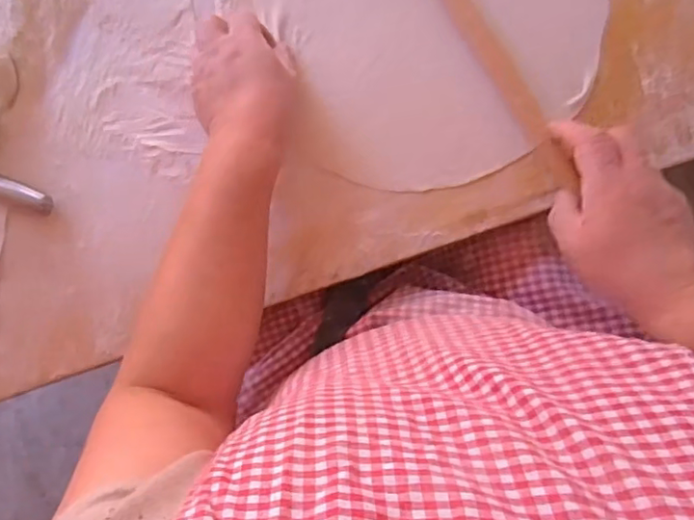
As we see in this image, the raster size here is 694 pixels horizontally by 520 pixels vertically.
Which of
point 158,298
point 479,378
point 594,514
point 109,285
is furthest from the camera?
point 109,285

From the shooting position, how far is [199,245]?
0.360 metres

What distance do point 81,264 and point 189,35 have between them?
20.8cm

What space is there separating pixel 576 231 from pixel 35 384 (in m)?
0.423

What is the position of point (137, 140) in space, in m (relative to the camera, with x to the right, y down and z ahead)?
(-0.176, -0.099, 0.465)

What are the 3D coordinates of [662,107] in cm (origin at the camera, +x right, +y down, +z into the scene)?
(21.5, -10.5, 46.4)

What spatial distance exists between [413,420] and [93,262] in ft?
1.043

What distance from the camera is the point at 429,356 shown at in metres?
0.328

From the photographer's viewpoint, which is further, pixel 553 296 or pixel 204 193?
pixel 553 296

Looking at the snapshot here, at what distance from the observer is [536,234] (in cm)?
48.4

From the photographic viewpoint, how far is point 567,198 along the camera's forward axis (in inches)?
17.02

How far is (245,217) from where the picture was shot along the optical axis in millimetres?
378

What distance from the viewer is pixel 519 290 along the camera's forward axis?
1.591 ft

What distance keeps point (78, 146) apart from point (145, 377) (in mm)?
243

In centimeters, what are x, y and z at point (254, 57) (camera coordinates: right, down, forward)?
(-6.7, -13.9, 40.6)

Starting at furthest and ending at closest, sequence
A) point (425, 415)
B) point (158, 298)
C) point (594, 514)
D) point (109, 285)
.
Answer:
point (109, 285) > point (158, 298) > point (425, 415) > point (594, 514)

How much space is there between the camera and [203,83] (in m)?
0.416

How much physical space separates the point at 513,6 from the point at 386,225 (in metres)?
0.185

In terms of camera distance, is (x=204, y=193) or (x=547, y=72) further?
(x=547, y=72)

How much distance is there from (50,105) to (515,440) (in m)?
0.435

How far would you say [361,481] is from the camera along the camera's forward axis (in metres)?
0.217

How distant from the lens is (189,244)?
0.359 metres

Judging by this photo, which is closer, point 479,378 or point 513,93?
point 479,378
